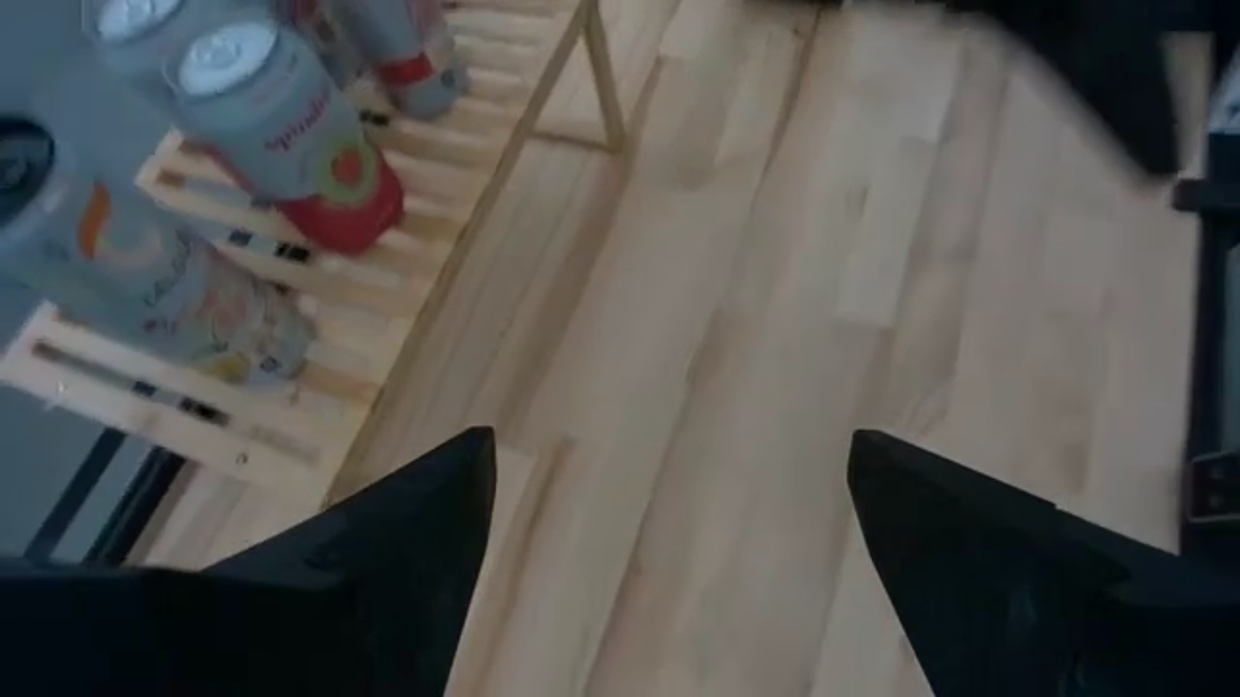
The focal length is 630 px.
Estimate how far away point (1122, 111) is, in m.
0.157
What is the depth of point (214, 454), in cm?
32.7
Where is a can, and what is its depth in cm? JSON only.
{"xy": [97, 250], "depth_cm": 23.0}
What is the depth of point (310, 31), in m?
0.388
